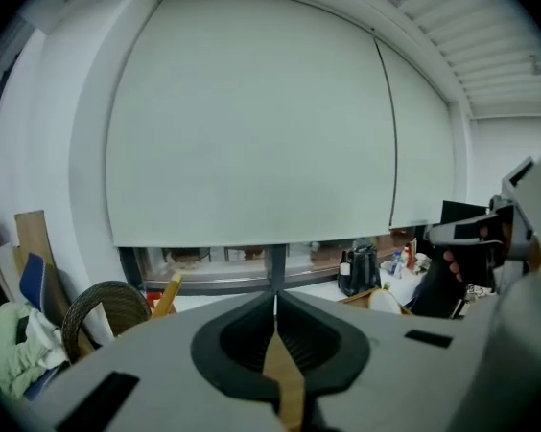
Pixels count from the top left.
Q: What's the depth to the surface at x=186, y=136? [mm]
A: 540 mm.
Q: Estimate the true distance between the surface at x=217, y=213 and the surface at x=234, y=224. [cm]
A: 9.3 cm.
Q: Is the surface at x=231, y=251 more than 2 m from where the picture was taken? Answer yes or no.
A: No.
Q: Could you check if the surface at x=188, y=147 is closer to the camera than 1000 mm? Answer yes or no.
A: Yes.
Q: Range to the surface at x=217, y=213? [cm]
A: 62.6 cm.
